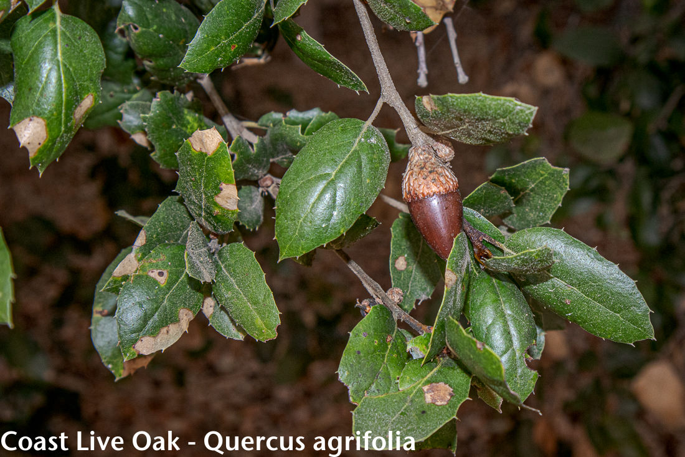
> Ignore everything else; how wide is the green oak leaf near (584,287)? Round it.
2cm
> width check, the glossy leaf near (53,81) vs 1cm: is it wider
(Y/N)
Y
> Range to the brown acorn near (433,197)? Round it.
Estimated at 17cm.
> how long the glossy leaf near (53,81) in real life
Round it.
About 4cm, I think.
